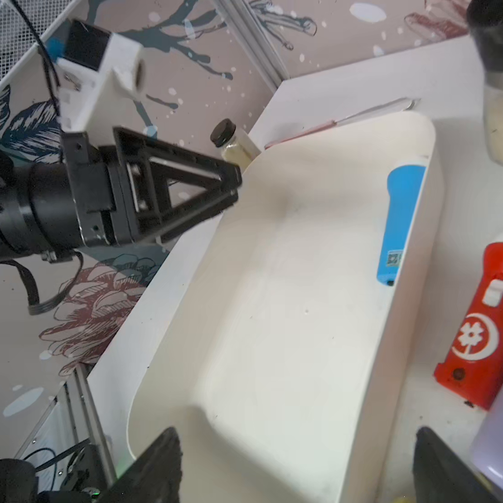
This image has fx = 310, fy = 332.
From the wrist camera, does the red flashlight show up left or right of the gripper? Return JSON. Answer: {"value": "right"}
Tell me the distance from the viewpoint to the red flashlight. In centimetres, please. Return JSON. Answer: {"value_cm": 20.6}
